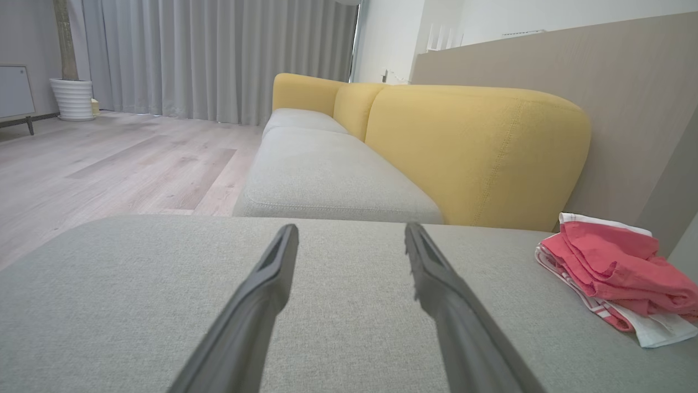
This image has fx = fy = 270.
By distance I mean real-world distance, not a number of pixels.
The distance separating point <379, 85> and point <62, 269> is roughly 180.1 centimetres.
In the depth comparison of point <239, 106> and point <62, 269>, the closer one is point <62, 269>.
The distance from the camera to point <379, 85> is 181.3 centimetres.
Point <461, 314> has a depth from the camera of 6.6 centimetres.
From point <105, 277> to point <461, 314> it is 38.1 centimetres.
